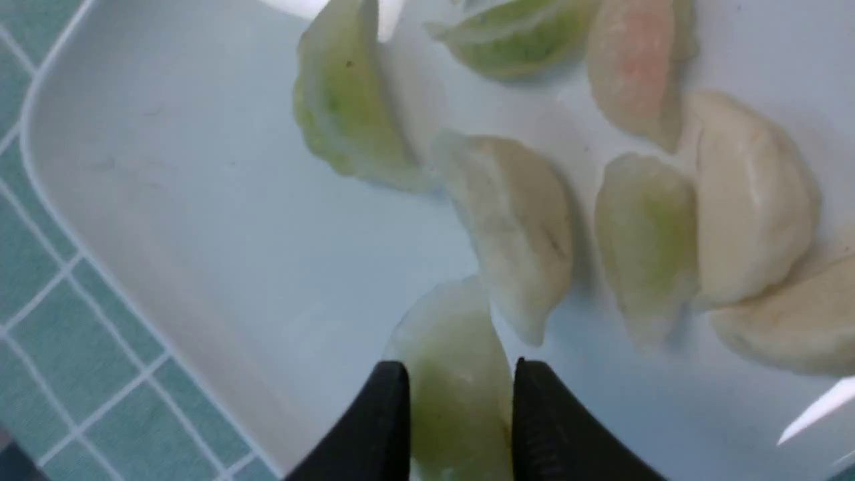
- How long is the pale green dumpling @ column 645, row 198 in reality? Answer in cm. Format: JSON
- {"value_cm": 5.7}
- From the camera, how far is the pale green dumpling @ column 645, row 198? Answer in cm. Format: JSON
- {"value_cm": 16.8}
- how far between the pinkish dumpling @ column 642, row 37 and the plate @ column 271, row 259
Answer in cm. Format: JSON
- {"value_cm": 13.1}
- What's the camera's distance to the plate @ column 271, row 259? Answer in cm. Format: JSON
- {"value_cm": 20.3}
